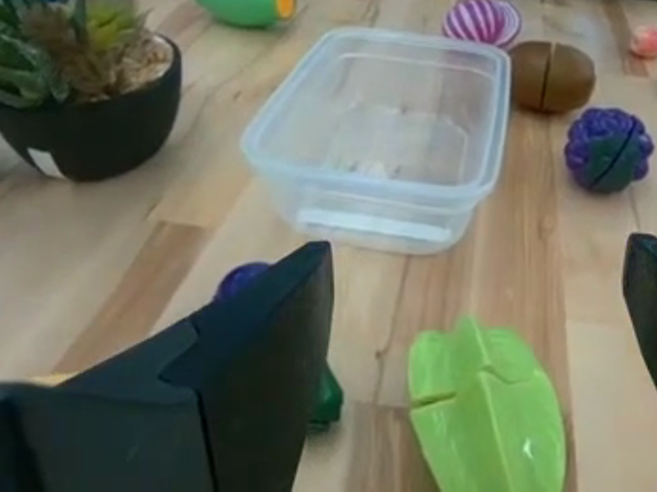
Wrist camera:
From the middle of the image, which direction, left or right, should a sideways sweep go so that it reaches the border having never met the light green toy vegetable near column 486, row 419?
A) right
B) left
B) left

A helper must lay a rope straight from the camera to one object. Which requires the longest rope, the light green toy vegetable near column 486, row 419 or the brown round fruit near column 554, row 66?
A) the light green toy vegetable
B) the brown round fruit
B) the brown round fruit

